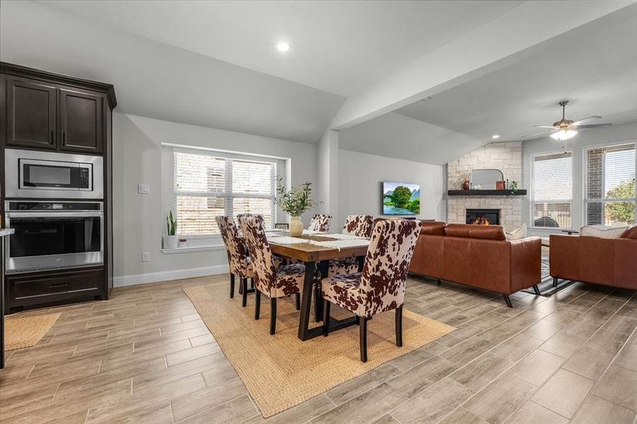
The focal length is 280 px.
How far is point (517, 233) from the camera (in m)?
3.180
